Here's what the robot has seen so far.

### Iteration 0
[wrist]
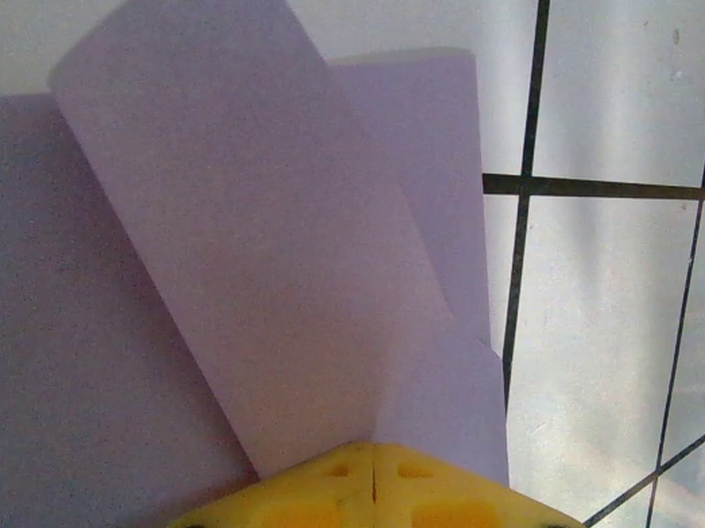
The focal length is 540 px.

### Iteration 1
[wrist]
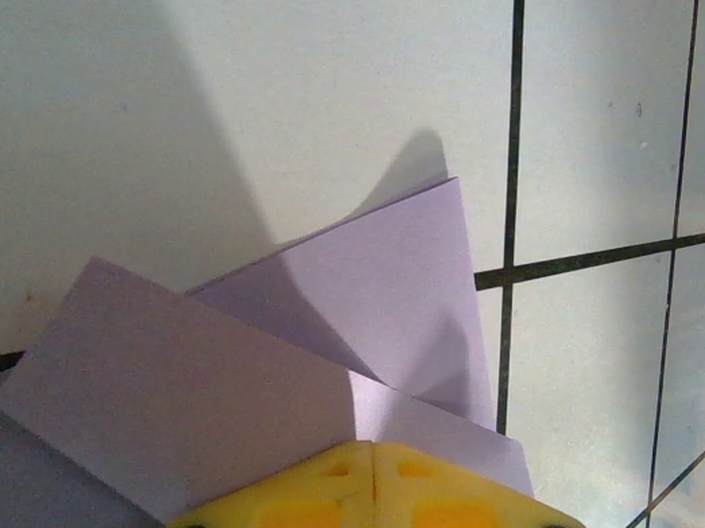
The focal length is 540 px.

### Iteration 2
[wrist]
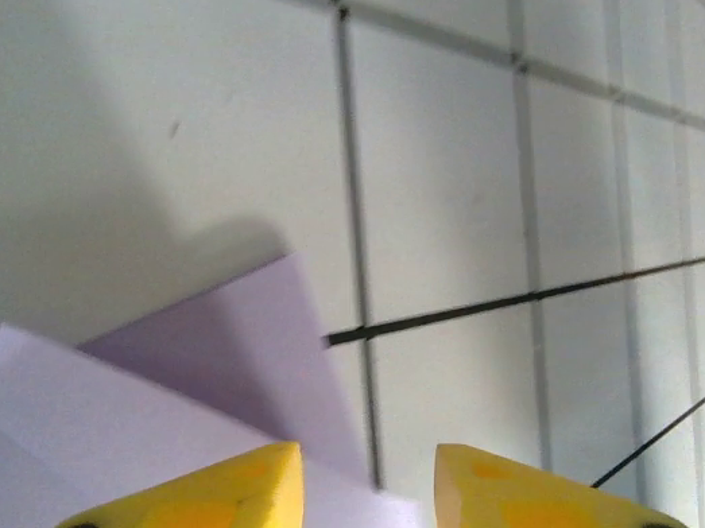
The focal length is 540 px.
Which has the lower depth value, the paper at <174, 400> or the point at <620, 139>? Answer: The paper at <174, 400> is closer to the camera.
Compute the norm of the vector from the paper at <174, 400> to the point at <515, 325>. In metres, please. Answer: ~0.144m
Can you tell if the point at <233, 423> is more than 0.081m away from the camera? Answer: yes
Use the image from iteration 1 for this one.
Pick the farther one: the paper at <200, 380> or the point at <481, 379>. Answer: The point at <481, 379> is the more distant one.
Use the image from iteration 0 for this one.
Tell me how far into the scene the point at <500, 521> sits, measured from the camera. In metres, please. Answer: Approximately 0.065m.
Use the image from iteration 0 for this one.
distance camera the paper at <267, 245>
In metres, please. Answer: I'd say 0.074m.
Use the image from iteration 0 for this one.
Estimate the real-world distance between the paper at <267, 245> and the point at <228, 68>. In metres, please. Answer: That's roughly 0.023m.
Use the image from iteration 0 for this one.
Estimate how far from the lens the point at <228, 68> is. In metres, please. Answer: It's about 0.066m away.
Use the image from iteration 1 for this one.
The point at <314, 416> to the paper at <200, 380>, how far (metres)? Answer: I'd say 0.021m.
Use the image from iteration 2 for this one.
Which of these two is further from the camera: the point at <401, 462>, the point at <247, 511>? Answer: The farther one is the point at <401, 462>.
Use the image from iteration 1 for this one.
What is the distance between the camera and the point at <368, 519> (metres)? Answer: The depth is 0.065m.
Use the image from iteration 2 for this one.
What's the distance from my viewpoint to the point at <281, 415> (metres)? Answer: It's 0.143m away.
